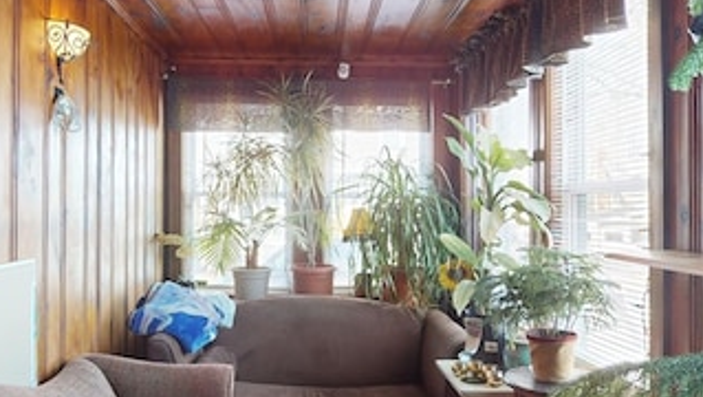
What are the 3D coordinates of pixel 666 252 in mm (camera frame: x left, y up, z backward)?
(-863, -149, -1579)

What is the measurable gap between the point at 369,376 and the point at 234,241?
1.27 metres

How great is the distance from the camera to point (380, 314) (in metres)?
3.46

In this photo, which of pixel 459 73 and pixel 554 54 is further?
pixel 459 73

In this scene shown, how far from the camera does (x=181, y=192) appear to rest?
4040 mm

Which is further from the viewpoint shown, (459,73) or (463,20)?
(459,73)

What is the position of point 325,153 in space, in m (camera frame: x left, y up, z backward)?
(0.20, 0.32, -3.94)

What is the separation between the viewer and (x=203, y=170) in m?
4.06

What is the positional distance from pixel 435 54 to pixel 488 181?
175 centimetres

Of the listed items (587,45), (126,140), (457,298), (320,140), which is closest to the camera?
(587,45)

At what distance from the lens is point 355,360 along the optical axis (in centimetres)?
334

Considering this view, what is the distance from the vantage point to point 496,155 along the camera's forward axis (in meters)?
2.60

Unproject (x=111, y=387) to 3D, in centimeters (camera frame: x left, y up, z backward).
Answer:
(103, -80, -229)

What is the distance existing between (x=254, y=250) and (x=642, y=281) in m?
2.50

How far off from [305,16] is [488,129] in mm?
1380

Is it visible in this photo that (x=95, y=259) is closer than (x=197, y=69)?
Yes

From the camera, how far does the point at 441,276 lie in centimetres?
320

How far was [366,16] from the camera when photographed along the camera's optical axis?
3.28 metres

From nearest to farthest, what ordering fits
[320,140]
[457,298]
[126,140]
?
[457,298], [126,140], [320,140]

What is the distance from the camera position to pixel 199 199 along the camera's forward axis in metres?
4.06

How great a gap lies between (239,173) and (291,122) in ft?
1.68

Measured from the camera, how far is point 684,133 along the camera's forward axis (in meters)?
1.64

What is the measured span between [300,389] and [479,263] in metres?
1.36
